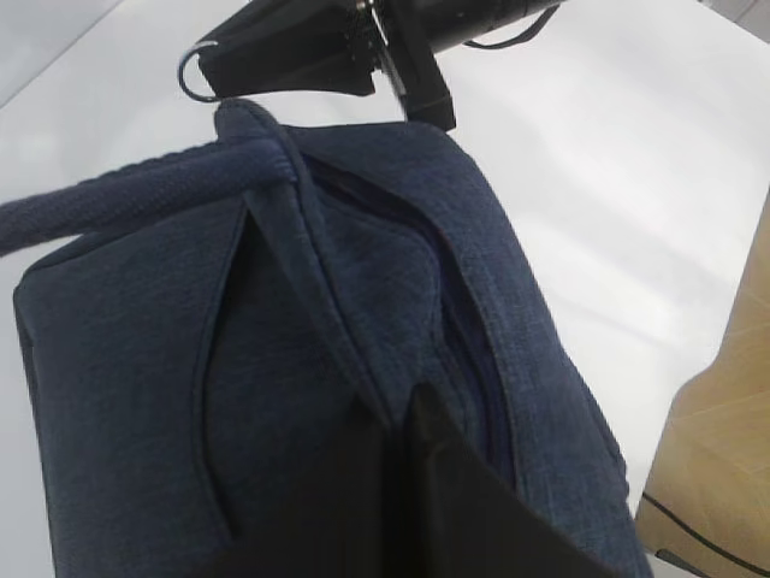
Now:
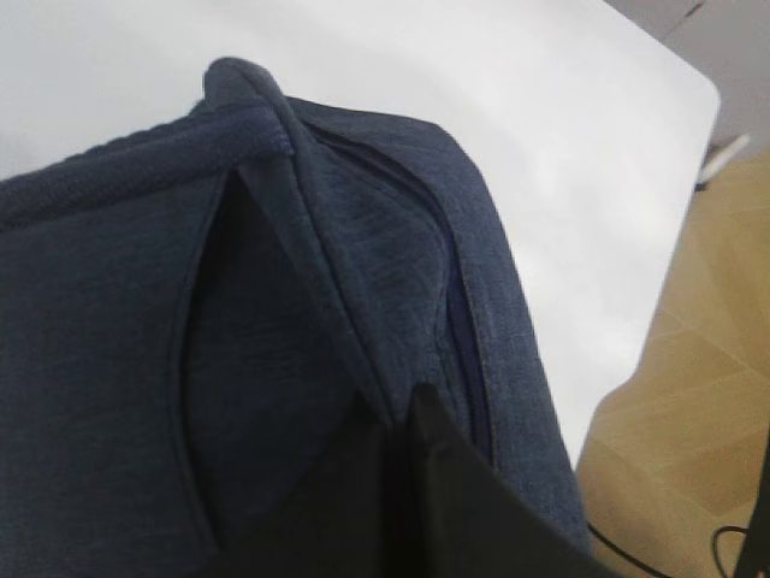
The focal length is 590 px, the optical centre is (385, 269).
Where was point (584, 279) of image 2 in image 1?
[656, 267]
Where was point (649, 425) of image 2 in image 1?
[747, 422]
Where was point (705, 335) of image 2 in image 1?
out of view
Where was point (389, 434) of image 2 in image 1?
on the gripper
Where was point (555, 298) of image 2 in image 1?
[626, 286]
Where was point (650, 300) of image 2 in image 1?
[729, 285]
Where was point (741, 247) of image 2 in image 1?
out of view
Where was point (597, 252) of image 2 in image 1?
[670, 239]
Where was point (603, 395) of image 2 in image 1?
[680, 382]
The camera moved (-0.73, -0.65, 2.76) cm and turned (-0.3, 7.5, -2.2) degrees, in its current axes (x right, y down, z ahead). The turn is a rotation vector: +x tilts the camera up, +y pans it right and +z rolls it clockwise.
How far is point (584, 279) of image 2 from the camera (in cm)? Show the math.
Match in image 1: (656, 267)
Lens distortion: small
Corrected for the turn = (656, 267) rotated by (0.3, -7.5, 2.2) degrees = (567, 273)
Shift in x = 567 - 584 = -17 px
Pixels from centre = 567 - 385 = 182 px
Depth = (focal length * move right - pixels from centre * move ahead) / shift = (590 * (-0.73) - 182 * 2.76) / (-17) = (-430.7 - 502.32) / (-17) = -933.02 / (-17) = 54.9 cm
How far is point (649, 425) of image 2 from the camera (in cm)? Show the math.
Match in image 1: (747, 422)
Lens distortion: small
Corrected for the turn = (747, 422) rotated by (0.3, -7.5, 2.2) degrees = (642, 420)
Shift in x = 642 - 649 = -7 px, too small to triangulate
Estimated depth ≈ 152.2 cm
